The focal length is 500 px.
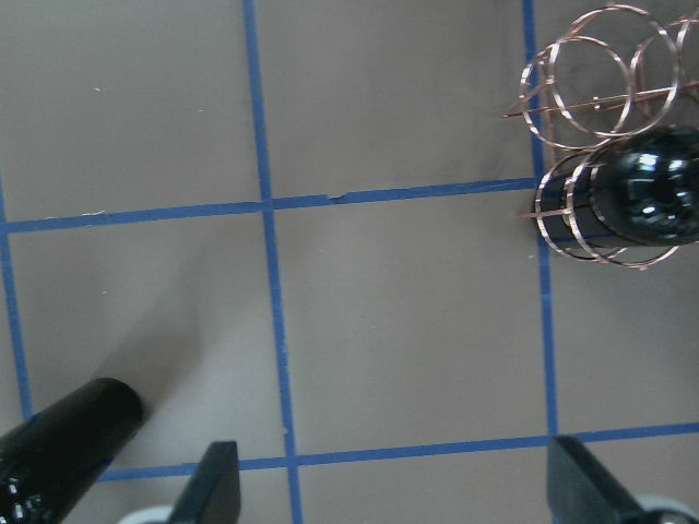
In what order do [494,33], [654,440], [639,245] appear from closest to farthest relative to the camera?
[639,245]
[494,33]
[654,440]

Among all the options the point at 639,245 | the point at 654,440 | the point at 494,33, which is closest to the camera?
the point at 639,245

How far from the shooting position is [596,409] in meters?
0.468

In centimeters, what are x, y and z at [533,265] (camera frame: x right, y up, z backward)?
(16.0, -0.7, -45.7)

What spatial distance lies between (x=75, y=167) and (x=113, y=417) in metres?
0.220

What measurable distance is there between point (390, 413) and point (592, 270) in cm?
22.6

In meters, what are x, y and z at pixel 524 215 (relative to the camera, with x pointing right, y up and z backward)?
(0.150, 0.038, -0.448)

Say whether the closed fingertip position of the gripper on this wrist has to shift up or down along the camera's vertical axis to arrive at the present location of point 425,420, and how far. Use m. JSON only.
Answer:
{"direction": "down", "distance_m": 0.091}

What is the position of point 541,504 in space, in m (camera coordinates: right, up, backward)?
(0.175, -0.233, -0.476)

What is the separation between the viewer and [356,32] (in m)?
0.439

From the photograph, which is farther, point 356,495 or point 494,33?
point 356,495

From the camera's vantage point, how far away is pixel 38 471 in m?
0.315

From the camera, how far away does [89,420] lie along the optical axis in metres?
0.387

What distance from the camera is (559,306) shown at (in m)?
0.460

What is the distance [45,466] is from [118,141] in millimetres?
268

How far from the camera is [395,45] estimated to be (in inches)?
17.32

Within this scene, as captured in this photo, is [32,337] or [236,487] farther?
[32,337]

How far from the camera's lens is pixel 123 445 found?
42.7 cm

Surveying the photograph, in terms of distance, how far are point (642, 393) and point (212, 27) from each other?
0.510 m

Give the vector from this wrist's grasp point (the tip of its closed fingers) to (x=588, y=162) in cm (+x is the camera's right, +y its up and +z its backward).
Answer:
(14.5, 12.5, -18.0)

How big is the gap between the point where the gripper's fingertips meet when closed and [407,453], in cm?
33.6

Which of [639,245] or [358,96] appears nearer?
[639,245]

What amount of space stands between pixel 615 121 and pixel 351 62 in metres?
0.239

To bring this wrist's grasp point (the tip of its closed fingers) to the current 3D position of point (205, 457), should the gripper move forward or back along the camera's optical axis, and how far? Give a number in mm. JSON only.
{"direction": "back", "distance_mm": 26}

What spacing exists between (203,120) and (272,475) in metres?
0.330

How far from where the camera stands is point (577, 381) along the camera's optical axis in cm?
46.6

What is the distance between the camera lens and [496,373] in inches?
18.31
